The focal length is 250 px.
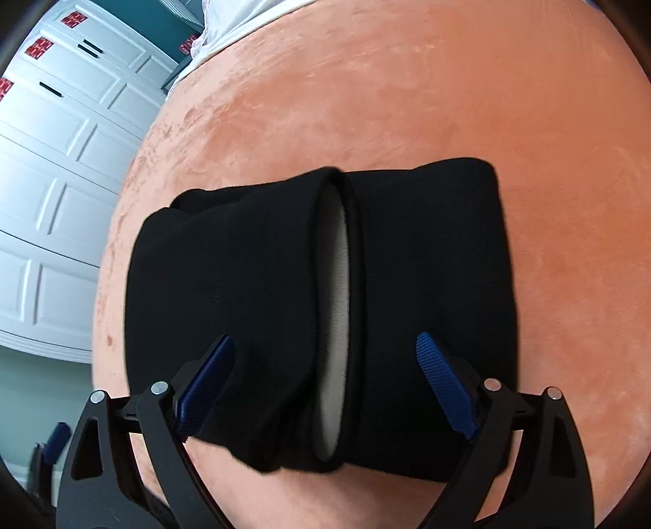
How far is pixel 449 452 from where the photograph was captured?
91 mm

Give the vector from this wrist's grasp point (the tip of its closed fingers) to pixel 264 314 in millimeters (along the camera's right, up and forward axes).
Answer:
(-35, 8, 5)

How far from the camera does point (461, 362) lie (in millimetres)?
83

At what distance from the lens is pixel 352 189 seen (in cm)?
14.8

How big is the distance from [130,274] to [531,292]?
0.33m

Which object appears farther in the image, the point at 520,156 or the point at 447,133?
the point at 447,133

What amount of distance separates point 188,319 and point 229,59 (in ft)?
2.22

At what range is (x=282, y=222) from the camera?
0.14 m

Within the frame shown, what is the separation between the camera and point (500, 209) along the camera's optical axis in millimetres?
121

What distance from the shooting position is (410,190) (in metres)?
0.14

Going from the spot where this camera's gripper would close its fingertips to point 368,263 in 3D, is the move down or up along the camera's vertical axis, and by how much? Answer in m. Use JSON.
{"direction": "up", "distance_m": 0.037}

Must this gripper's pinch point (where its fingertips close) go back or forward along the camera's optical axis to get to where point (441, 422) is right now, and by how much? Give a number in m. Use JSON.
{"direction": "back", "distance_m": 0.031}

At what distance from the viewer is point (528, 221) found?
0.367ft

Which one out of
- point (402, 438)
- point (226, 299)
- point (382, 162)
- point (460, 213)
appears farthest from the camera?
point (382, 162)

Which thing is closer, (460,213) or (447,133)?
(460,213)

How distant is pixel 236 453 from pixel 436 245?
166 millimetres

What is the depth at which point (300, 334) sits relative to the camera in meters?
0.12

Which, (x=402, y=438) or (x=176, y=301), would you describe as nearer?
(x=402, y=438)

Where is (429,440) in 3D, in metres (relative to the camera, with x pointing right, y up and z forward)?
(0.054, -0.092, 0.098)

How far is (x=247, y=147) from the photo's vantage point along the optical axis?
254 millimetres

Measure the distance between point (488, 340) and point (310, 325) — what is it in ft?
0.30

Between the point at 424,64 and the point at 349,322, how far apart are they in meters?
0.25

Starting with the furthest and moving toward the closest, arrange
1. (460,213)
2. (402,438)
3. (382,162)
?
(382,162)
(460,213)
(402,438)

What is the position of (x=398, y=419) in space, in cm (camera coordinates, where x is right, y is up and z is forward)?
(3.8, -8.1, 10.8)

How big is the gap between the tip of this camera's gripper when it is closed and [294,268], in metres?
0.04

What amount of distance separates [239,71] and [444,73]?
16.51 inches

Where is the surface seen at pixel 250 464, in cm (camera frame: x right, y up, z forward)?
(-4.3, -11.7, 10.5)
